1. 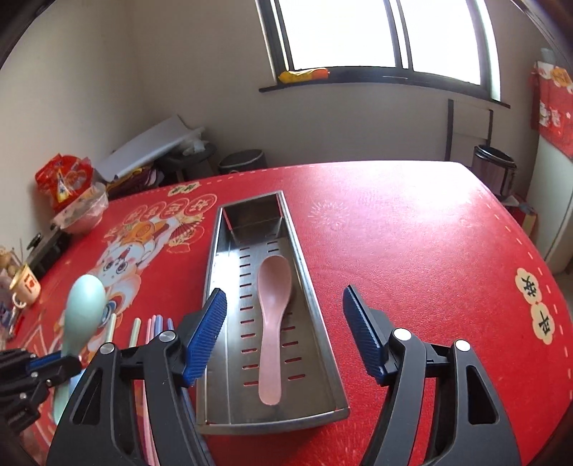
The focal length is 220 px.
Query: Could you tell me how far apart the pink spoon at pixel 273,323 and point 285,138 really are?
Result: About 1110 mm.
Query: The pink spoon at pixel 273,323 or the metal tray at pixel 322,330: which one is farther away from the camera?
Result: Farther: the pink spoon
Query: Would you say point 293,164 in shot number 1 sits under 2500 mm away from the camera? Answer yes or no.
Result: Yes.
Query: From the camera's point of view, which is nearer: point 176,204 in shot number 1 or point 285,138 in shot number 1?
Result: Point 176,204 in shot number 1 sits closer.
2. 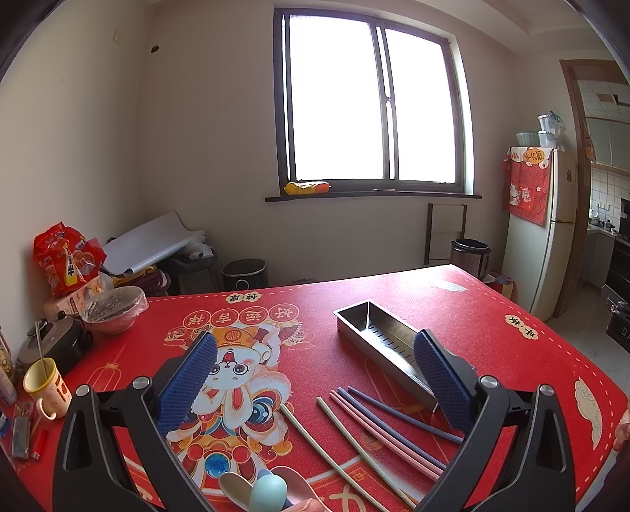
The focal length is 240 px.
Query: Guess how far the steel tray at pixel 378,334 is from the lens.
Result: It's about 463 mm away.
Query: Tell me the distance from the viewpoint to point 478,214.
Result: Looks like 1543 mm.
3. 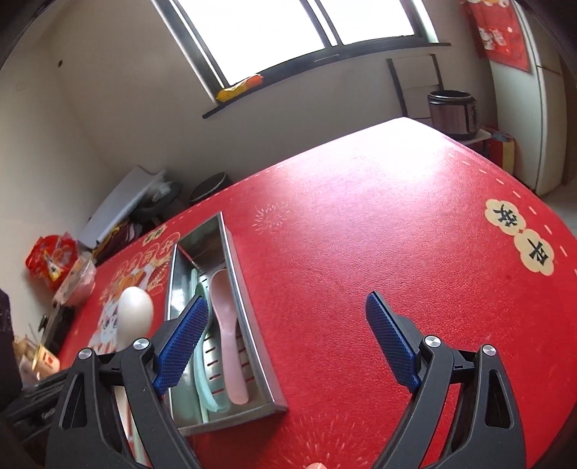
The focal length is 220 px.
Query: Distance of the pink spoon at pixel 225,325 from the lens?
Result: It's about 195 mm away.
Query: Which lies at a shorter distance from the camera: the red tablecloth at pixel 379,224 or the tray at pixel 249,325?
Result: The tray is nearer the lens.
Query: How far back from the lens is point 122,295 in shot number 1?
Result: Its depth is about 261 mm.
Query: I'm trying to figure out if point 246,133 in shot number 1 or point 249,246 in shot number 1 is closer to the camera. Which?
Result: Point 249,246 in shot number 1.
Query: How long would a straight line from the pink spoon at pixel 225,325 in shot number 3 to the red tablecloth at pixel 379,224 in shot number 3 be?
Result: 189 mm or so.
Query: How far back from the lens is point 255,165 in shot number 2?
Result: The camera is 1233 mm from point 255,165 in shot number 2.
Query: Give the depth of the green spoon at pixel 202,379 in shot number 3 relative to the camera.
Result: It's 157 mm away.
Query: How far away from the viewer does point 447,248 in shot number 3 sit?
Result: Roughly 166 mm.
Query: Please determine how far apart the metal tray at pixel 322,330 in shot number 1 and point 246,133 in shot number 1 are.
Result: Close to 1196 mm.
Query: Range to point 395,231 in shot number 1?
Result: Estimated at 263 mm.
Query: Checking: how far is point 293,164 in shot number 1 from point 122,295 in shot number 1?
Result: Approximately 1104 mm.
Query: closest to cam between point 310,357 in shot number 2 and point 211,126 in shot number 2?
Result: Point 310,357 in shot number 2 is nearer the lens.
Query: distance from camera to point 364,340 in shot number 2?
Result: I'd estimate 400 mm.
